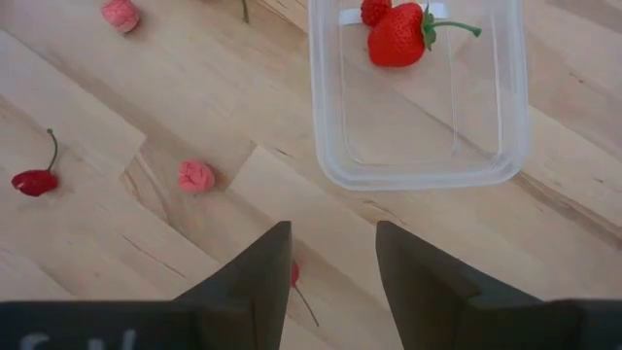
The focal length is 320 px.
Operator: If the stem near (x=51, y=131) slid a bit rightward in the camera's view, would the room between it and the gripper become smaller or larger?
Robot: smaller
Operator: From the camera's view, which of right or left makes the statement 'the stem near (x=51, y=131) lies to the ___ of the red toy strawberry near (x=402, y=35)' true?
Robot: left
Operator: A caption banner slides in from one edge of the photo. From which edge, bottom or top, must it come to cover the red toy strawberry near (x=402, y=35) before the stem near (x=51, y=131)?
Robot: top
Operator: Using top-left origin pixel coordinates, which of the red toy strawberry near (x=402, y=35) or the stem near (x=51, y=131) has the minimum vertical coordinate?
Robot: the red toy strawberry
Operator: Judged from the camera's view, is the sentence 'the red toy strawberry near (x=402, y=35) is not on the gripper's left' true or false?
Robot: true
